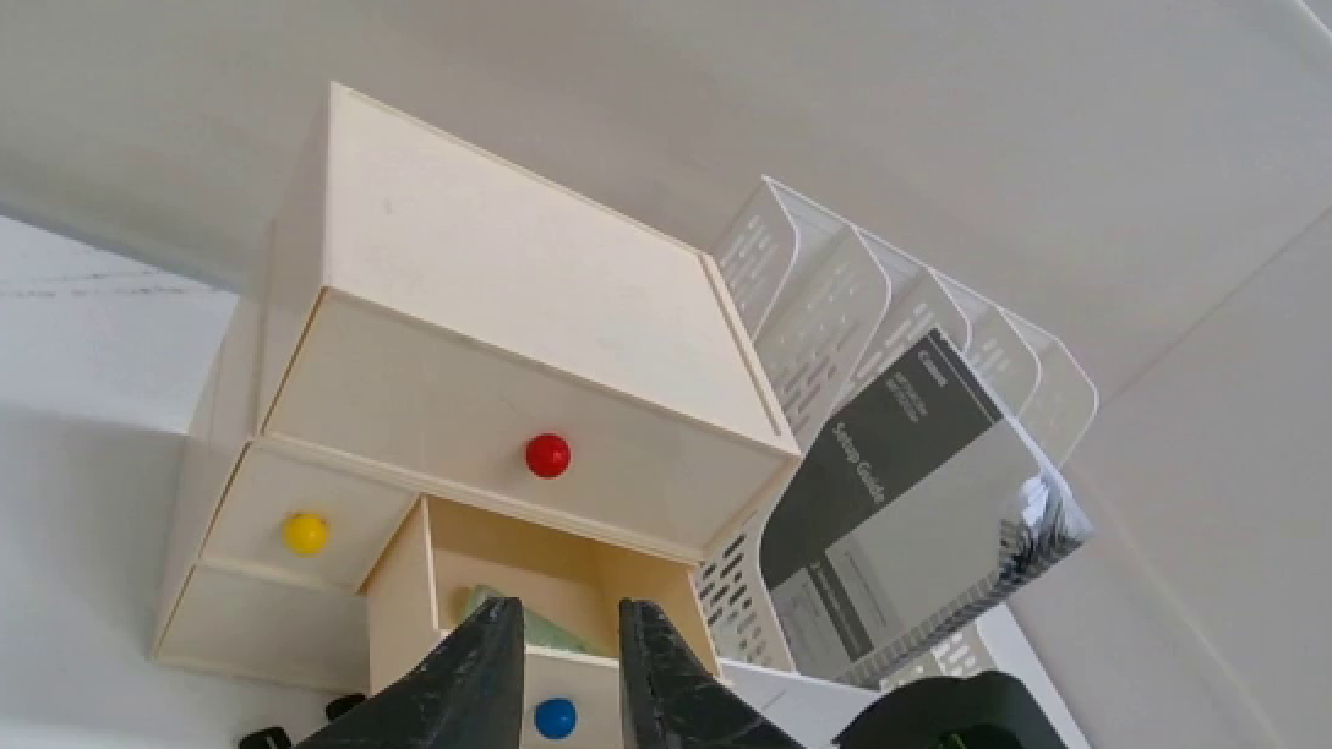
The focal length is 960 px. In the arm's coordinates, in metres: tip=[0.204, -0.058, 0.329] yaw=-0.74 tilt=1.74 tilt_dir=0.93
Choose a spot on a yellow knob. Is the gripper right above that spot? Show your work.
Yellow knob: pixel (304, 529)
Going straight down, the gripper lands: below the image
Gap right in the image ≈ -0.022 m
Gap up in the image ≈ 0.207 m
Image right, in the arm's axes = (cos(yaw), sin(yaw)) = (cos(-0.74), sin(-0.74)) = (0.738, -0.674)
Image up, in the arm's axes = (-sin(yaw), cos(yaw)) = (0.674, 0.738)
Move = gap right * image right + gap up * image up = -0.022 * (0.738, -0.674) + 0.207 * (0.674, 0.738) = (0.123, 0.168) m
Target = tip + move = (0.204, -0.058) + (0.123, 0.168) = (0.327, 0.110) m
Distance to move = sqrt(0.123^2 + 0.168^2) = 0.208 m
Lined up (within 0.02 m)? 0.208 >= 0.02, so no
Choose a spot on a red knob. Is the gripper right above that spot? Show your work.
Red knob: pixel (549, 451)
Going straight down, the gripper lands: below the image
Gap right in the image ≈ 0.053 m
Gap up in the image ≈ 0.221 m
Image right, in the arm's axes = (cos(yaw), sin(yaw)) = (cos(-0.74), sin(-0.74)) = (0.738, -0.674)
Image up, in the arm's axes = (-sin(yaw), cos(yaw)) = (0.674, 0.738)
Move = gap right * image right + gap up * image up = 0.053 * (0.738, -0.674) + 0.221 * (0.674, 0.738) = (0.188, 0.127) m
Target = tip + move = (0.204, -0.058) + (0.188, 0.127) = (0.392, 0.069) m
Distance to move = sqrt(0.188^2 + 0.127^2) = 0.227 m
Lined up (within 0.02 m)? 0.227 >= 0.02, so no
